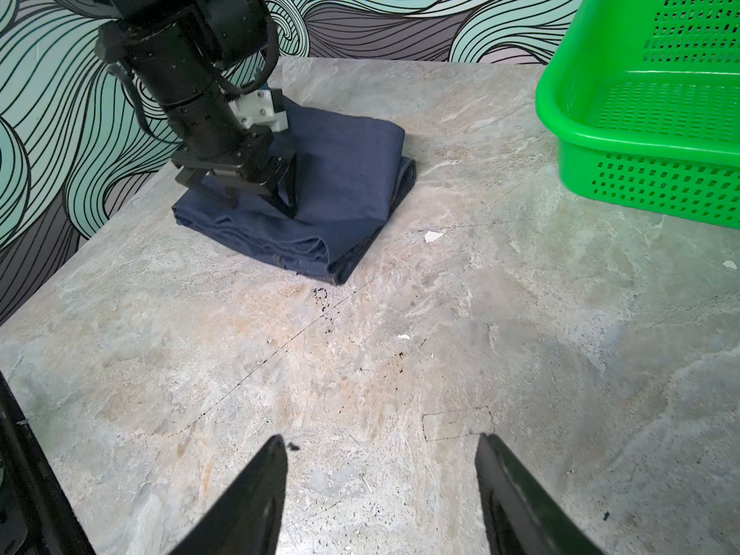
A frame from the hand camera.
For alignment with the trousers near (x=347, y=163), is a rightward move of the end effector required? No.
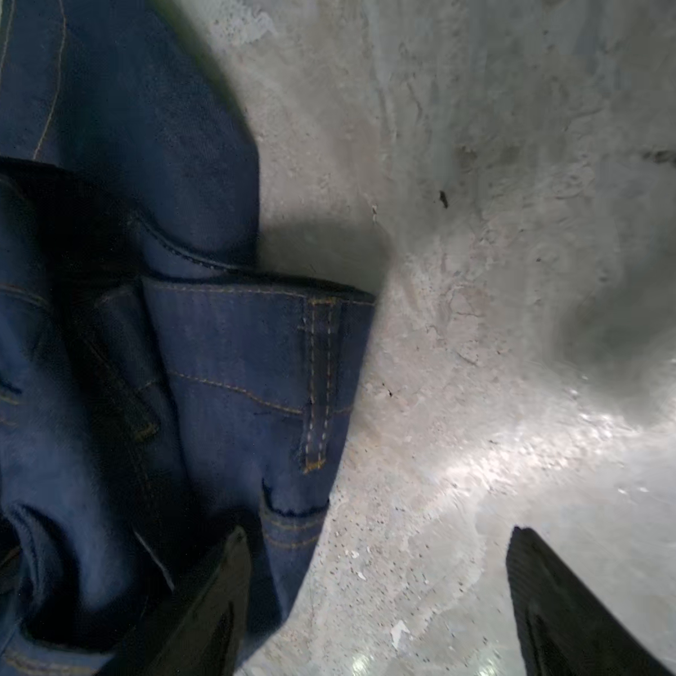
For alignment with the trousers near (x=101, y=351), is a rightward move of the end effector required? No.
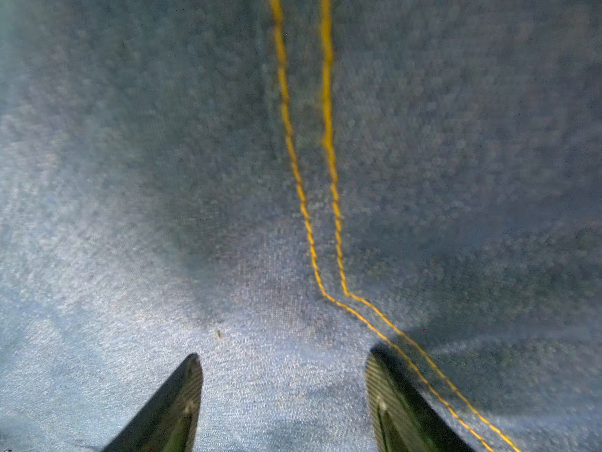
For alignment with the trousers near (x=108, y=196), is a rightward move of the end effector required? No.
